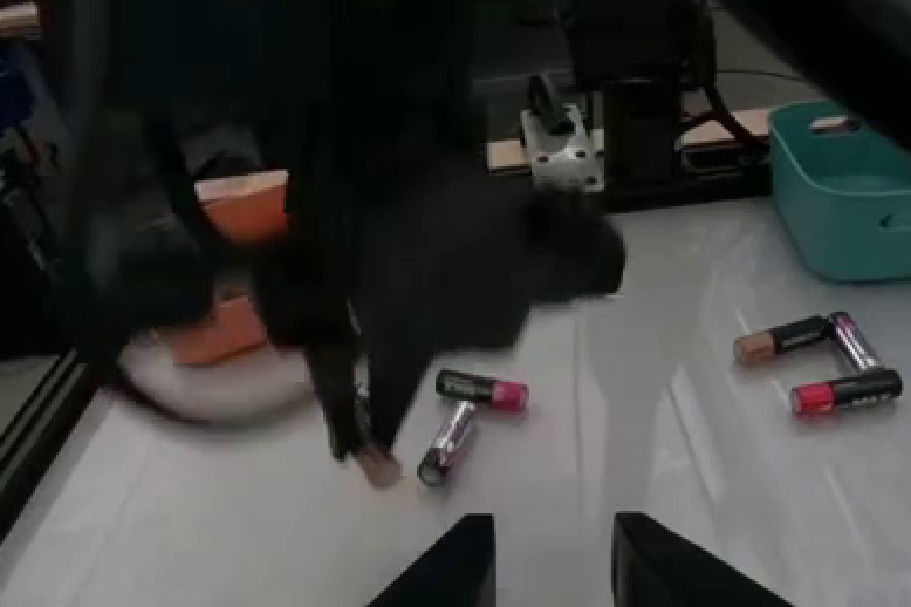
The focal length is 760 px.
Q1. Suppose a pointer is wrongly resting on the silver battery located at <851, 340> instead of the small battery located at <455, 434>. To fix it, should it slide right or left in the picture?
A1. left

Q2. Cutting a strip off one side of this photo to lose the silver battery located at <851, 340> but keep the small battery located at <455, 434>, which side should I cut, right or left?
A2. right

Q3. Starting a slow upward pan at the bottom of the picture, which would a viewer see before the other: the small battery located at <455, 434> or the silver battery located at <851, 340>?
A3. the small battery

